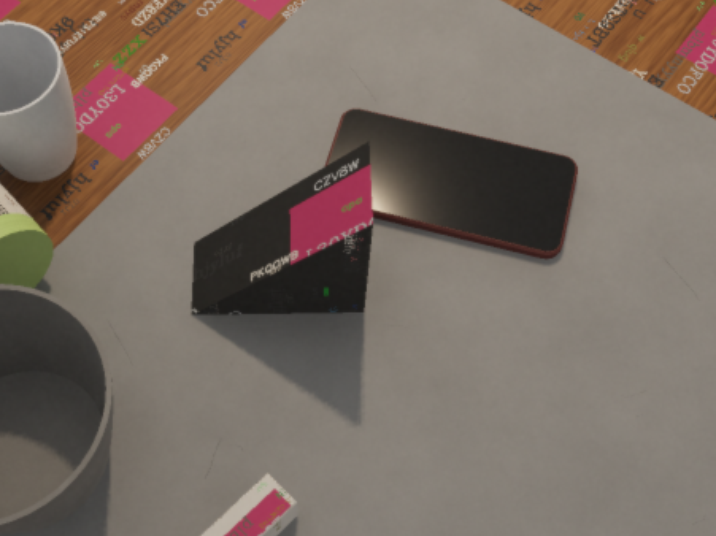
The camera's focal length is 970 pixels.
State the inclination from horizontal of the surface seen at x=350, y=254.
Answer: 90°
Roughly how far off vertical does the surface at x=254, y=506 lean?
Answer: 90°
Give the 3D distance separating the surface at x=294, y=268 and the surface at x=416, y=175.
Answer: 13.2 centimetres
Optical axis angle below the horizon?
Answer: 62°
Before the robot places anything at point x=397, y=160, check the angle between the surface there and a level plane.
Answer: 0°
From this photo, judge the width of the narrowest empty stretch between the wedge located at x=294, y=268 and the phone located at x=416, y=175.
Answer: 1.7 centimetres
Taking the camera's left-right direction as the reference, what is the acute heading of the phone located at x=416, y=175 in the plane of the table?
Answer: 15°
